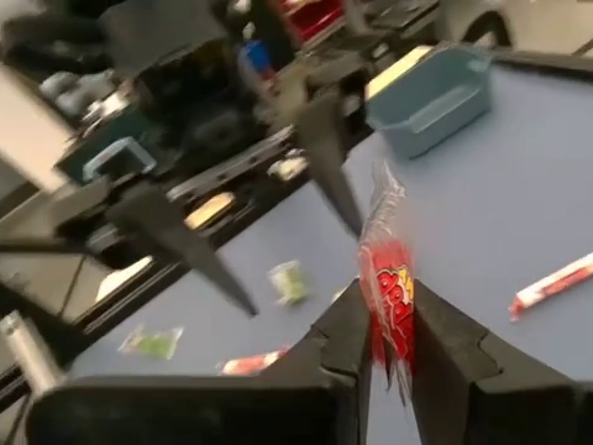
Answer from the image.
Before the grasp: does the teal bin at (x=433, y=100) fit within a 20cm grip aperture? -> Yes.
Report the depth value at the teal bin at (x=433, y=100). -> 54.9cm.
